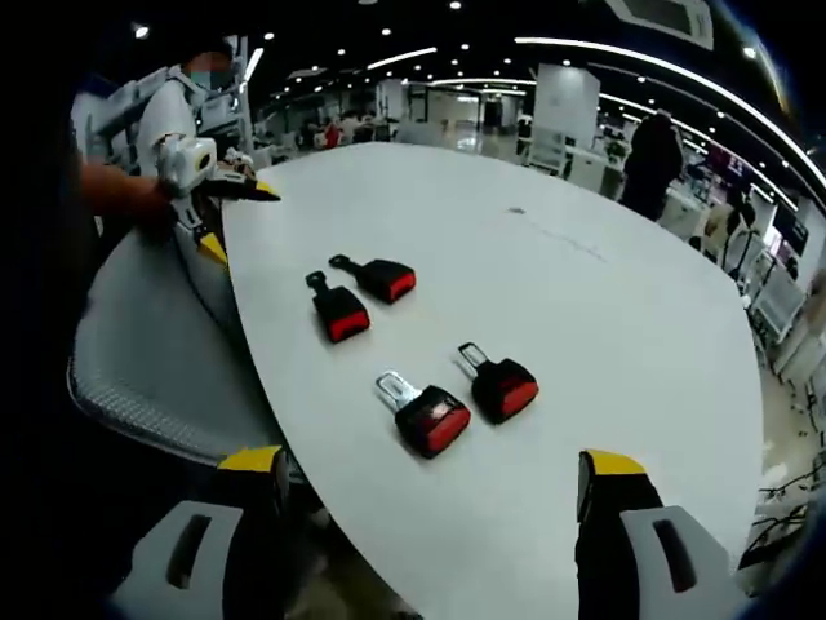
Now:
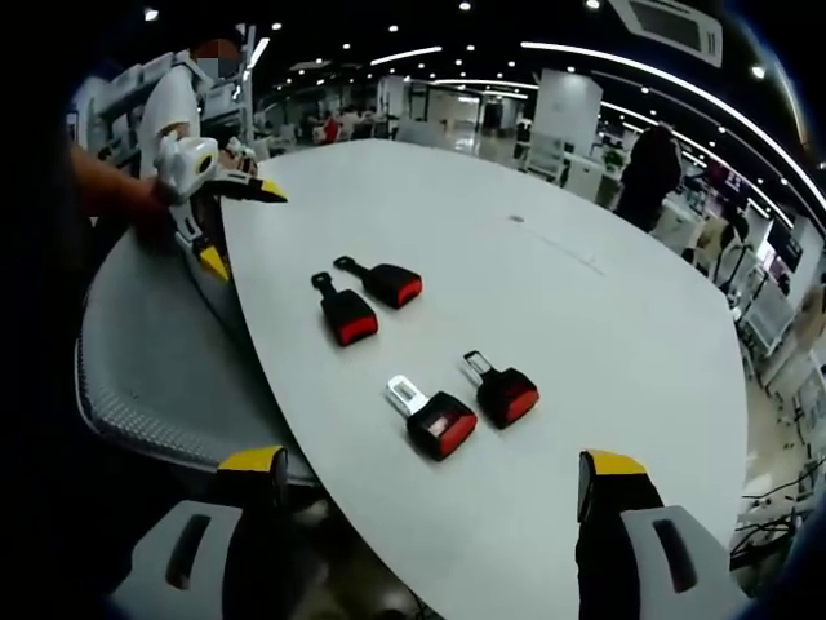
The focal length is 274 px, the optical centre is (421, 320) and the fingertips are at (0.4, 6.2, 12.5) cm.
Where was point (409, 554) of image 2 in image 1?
[398, 554]
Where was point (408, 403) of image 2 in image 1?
[398, 398]
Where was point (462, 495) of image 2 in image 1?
[454, 494]
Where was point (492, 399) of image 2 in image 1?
[487, 393]
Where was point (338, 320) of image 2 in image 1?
[330, 317]
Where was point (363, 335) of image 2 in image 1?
[354, 331]
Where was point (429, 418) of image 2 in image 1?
[418, 414]
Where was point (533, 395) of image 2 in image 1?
[532, 388]
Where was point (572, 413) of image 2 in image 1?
[572, 405]
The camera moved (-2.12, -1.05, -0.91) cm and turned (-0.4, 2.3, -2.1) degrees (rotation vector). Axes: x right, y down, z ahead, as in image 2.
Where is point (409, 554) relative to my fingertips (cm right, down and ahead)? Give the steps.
Match in image 1: (398, 554)
Lens distortion: too large to triangulate
Depth ~ 15.9 cm
Right of the camera ~ -0.9 cm
Down from the camera ~ 18.7 cm
Offset = (right, down, depth) - fingertips = (-0.9, 18.7, 15.9) - (0.4, 6.2, 12.5) = (-1.3, 12.5, 3.4) cm
Is that point where the fingertips would close? no
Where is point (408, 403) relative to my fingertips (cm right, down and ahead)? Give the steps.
Match in image 1: (398, 398)
Lens distortion: small
Corrected for the turn = (398, 398) rotated by (0.4, -2.3, 2.1) degrees = (384, 395)
Shift in x = 384 - 408 = -24 px
Pixels from centre = 384 - 421 = -37 px
Depth = (focal length * move right - pixels from centre * move ahead) / shift = (274 * (-2.12) - (-37) * (-0.91)) / (-24) = (-580.88 - 33.67) / (-24) = -614.55 / (-24) = 25.6 cm
Right of the camera ~ -1.2 cm
Down from the camera ~ 8.0 cm
Offset = (right, down, depth) - fingertips = (-1.2, 8.0, 25.6) - (0.4, 6.2, 12.5) = (-1.6, 1.8, 13.1) cm
Is that point where the fingertips would close? no
